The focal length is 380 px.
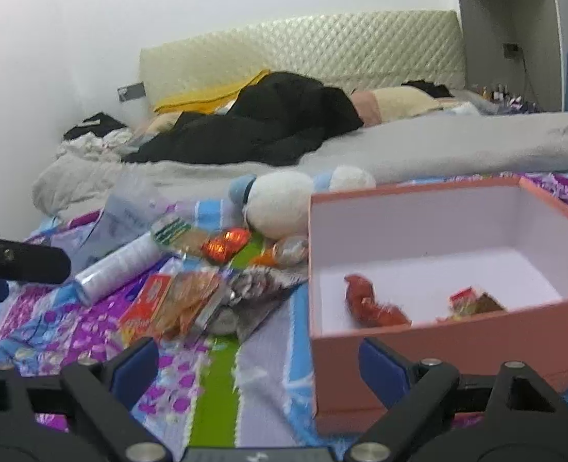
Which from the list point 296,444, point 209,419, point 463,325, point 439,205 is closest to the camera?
point 463,325

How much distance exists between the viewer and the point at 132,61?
6.512ft

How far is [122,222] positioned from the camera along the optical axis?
0.631 metres

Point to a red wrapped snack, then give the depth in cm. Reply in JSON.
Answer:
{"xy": [374, 306], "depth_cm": 41.5}

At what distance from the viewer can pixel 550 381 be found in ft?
0.881

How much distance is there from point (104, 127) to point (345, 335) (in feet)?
6.953

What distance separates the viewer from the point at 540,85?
1702mm

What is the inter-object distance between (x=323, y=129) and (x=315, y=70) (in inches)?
40.91

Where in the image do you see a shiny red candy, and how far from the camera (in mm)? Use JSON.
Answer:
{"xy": [224, 244], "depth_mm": 649}

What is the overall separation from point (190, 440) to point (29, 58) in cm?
203.1

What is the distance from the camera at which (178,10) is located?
1.867 metres

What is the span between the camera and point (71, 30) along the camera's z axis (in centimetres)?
187.3

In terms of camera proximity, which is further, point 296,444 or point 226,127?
point 226,127

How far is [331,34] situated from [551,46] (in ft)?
4.024

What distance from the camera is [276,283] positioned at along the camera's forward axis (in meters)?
0.500

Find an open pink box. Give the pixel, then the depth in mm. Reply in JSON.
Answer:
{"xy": [484, 339], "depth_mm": 252}

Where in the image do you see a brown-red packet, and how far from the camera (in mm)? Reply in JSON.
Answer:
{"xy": [472, 304], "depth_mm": 415}

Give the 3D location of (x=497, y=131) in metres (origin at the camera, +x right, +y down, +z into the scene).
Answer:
(0.582, -0.277, 0.905)

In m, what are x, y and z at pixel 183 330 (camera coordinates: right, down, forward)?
(-0.123, 0.122, 0.451)

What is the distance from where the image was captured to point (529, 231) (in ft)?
1.599

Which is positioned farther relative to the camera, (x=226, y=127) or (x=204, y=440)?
(x=226, y=127)
